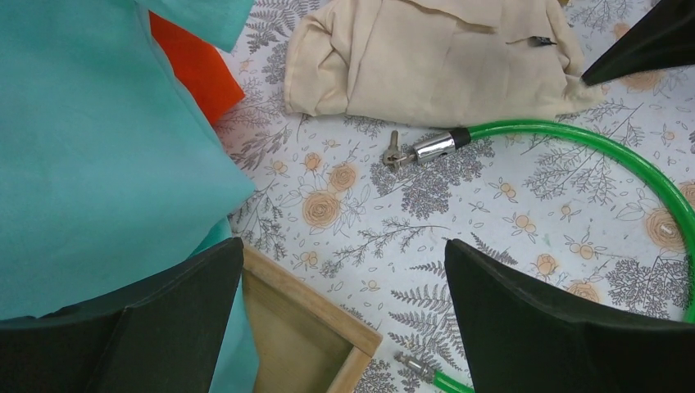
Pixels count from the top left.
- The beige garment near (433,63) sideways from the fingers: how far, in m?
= 0.081 right
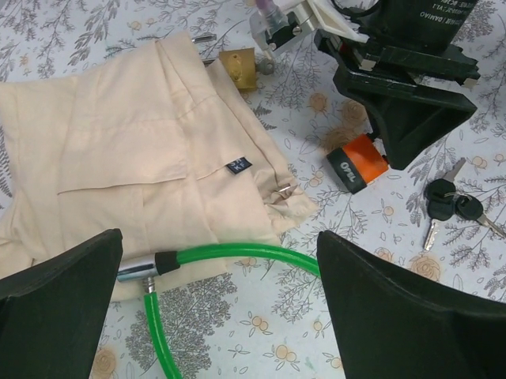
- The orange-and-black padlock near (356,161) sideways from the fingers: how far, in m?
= 0.126 right
